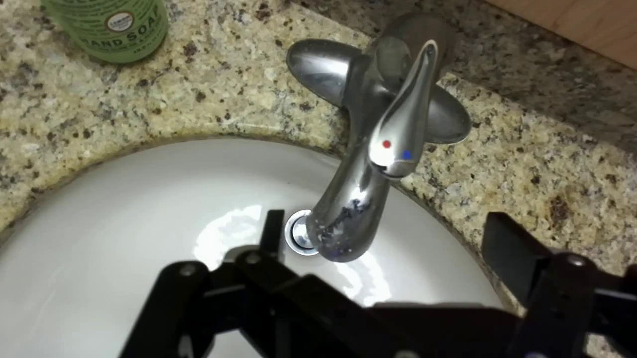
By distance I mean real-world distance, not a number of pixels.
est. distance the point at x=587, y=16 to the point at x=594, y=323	0.179 meters.
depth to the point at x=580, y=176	0.306 meters.
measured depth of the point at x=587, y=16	0.208 meters.
